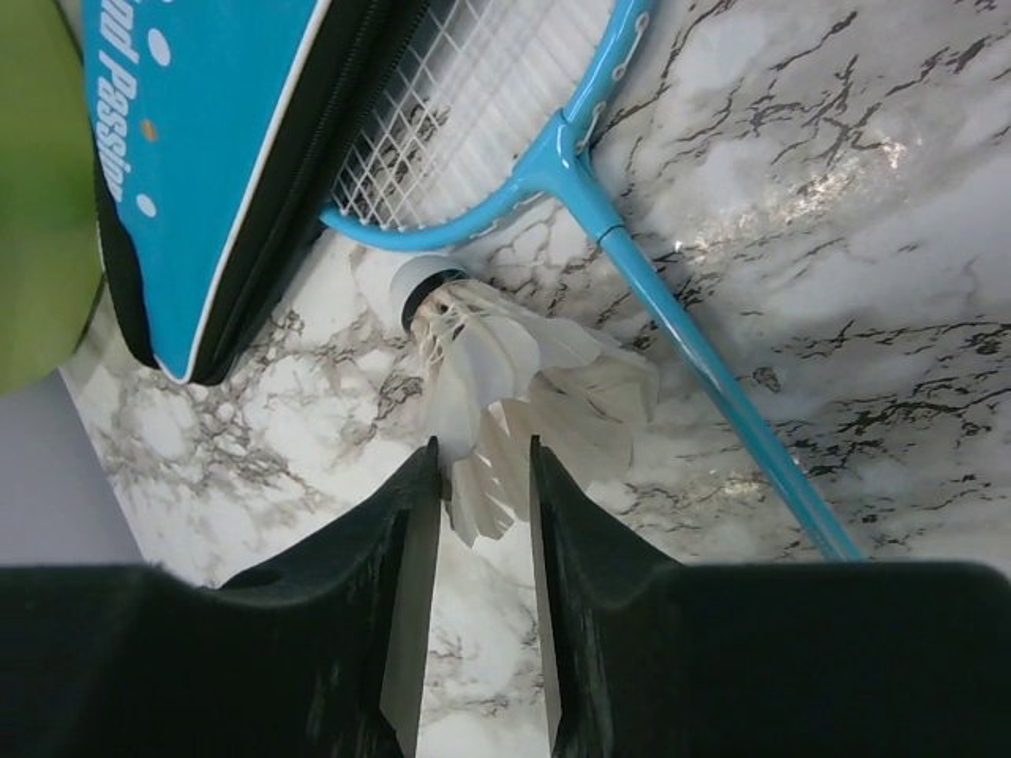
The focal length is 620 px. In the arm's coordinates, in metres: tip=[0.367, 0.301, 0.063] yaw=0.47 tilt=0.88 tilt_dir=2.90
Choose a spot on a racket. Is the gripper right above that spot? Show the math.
Racket: pixel (627, 266)
Going straight down, the gripper lands at: (484, 464)
Offset right in the picture ≈ 0.016 m
Offset up in the picture ≈ 0.045 m
Picture right, in the arm's axes = (cos(yaw), sin(yaw)) = (cos(0.47), sin(0.47)) = (0.892, 0.453)
Picture up, in the arm's axes = (-sin(yaw), cos(yaw)) = (-0.453, 0.892)
Move = offset right × picture right + offset up × picture up = 0.016 × (0.892, 0.453) + 0.045 × (-0.453, 0.892) = (-0.006, 0.047) m
Goal = tip + move = (0.367, 0.301) + (-0.006, 0.047) = (0.361, 0.348) m
Length of the move = √((-0.006)² + 0.047²) = 0.047 m
Lined up (within 0.02 m)? 0.047 ≥ 0.02, so no
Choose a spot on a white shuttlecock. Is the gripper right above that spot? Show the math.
White shuttlecock: pixel (506, 373)
Going straight down, the gripper lands at: (484, 464)
Offset right in the picture ≈ 0.007 m
Offset up in the picture ≈ 0.025 m
Picture right, in the arm's axes = (cos(yaw), sin(yaw)) = (cos(0.47), sin(0.47)) = (0.892, 0.453)
Picture up, in the arm's axes = (-sin(yaw), cos(yaw)) = (-0.453, 0.892)
Move = offset right × picture right + offset up × picture up = 0.007 × (0.892, 0.453) + 0.025 × (-0.453, 0.892) = (-0.005, 0.025) m
Goal = tip + move = (0.367, 0.301) + (-0.005, 0.025) = (0.362, 0.326) m
Length of the move = √((-0.005)² + 0.025²) = 0.025 m
Lined up (within 0.02 m)? 0.025 ≥ 0.02, so no
